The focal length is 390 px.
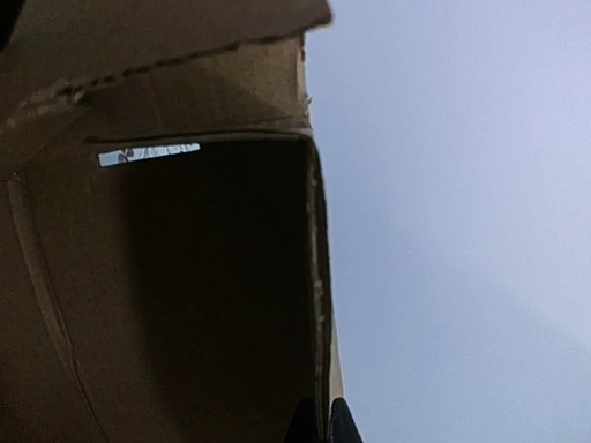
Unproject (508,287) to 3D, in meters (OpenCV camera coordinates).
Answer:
(0.355, 0.114, 0.588)

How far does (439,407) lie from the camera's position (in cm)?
63.6

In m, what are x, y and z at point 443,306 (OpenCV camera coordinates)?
(0.242, 0.141, 0.606)

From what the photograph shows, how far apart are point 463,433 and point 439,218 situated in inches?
16.97

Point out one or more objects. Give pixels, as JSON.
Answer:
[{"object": "cardboard wall", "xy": [177, 284]}]

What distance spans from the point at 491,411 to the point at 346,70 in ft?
2.178

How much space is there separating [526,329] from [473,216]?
236 mm

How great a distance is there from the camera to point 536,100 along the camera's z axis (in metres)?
0.536

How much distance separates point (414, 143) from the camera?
0.574 metres

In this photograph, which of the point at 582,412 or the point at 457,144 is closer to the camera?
the point at 457,144

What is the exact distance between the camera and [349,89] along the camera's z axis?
1.881ft

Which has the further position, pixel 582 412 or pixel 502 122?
pixel 582 412

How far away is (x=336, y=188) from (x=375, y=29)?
25.9 cm

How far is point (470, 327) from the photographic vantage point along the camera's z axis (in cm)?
60.6

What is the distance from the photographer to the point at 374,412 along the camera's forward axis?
0.651 meters

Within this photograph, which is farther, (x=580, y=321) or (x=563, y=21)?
(x=580, y=321)

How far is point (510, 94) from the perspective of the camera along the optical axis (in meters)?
0.541

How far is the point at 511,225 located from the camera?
1.879 feet
